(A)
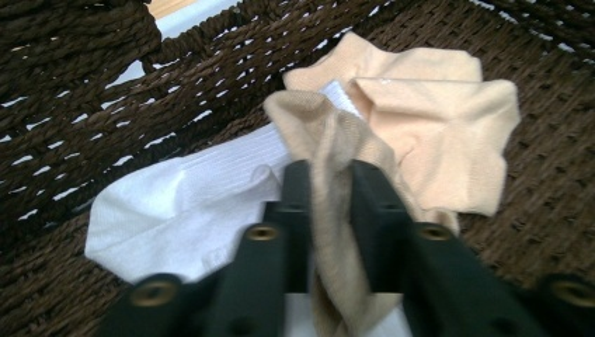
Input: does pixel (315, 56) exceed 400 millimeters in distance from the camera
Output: nope
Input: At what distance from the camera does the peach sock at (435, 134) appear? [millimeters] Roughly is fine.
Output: 161 millimeters or so.
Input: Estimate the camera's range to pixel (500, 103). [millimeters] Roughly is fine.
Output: Roughly 167 millimeters from the viewpoint.
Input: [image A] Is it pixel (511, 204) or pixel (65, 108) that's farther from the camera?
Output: Pixel (511, 204) is deeper.
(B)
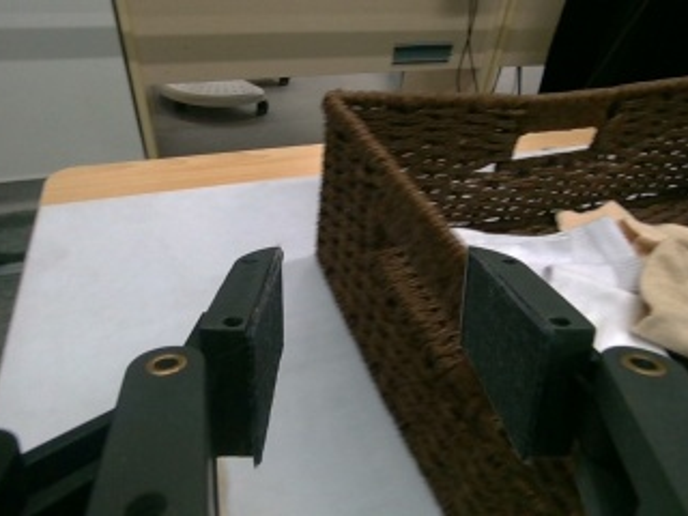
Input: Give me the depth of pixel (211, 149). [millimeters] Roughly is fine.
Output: 1731 millimeters, roughly.
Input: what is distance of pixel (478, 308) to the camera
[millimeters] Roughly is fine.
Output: Around 98 millimeters.
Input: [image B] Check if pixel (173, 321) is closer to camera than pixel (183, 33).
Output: yep
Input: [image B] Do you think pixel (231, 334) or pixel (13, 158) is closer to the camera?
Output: I'd say pixel (231, 334).
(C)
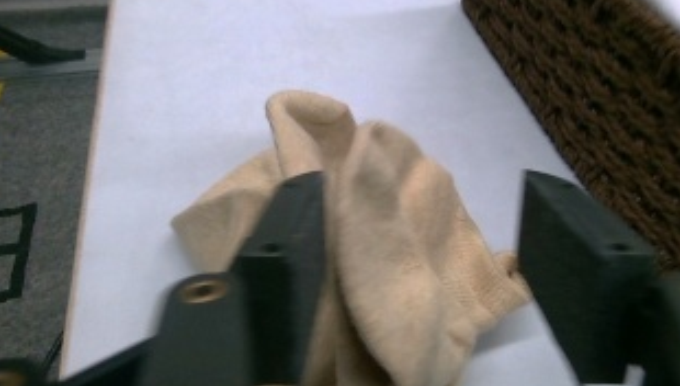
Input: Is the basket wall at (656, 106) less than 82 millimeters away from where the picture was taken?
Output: nope
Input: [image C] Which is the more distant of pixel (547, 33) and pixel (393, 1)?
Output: Pixel (393, 1) is further away.
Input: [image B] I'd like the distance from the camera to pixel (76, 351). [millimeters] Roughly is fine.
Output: 270 millimeters or so.
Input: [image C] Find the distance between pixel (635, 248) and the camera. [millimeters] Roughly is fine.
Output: 68 millimeters, roughly.
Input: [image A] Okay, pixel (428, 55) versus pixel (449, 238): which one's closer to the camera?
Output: Pixel (449, 238), it seems.
